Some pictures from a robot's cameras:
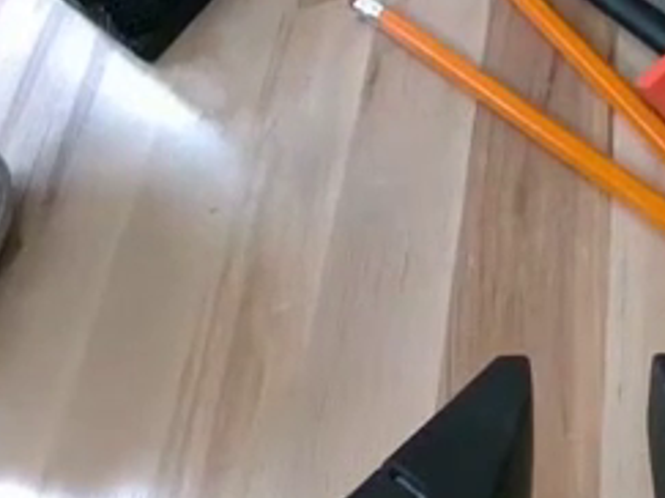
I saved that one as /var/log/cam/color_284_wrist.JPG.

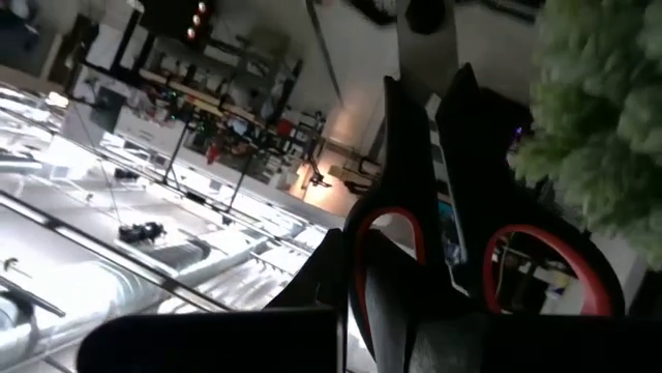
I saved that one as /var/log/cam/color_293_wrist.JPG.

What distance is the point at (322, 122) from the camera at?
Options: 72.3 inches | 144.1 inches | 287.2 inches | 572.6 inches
144.1 inches
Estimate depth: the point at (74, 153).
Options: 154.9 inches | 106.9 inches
154.9 inches
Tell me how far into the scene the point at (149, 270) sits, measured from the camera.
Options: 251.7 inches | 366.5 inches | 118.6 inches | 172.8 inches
118.6 inches
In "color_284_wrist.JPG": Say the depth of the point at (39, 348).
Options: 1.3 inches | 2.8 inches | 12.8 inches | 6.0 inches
12.8 inches
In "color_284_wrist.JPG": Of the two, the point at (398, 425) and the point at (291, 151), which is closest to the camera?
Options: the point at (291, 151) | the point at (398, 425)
the point at (398, 425)
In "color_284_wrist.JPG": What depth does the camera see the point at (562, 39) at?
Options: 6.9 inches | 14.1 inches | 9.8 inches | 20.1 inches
9.8 inches
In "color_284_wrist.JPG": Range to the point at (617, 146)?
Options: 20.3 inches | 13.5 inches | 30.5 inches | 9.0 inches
9.0 inches
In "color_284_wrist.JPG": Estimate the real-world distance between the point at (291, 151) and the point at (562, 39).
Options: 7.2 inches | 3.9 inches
3.9 inches
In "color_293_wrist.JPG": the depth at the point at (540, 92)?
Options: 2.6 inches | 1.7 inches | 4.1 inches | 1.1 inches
4.1 inches
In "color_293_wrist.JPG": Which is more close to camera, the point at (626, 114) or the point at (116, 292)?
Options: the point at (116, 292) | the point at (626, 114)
the point at (626, 114)
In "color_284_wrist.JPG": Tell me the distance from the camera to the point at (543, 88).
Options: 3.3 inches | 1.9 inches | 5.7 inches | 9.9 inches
9.9 inches
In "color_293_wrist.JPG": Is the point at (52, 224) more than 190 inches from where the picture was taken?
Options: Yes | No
No
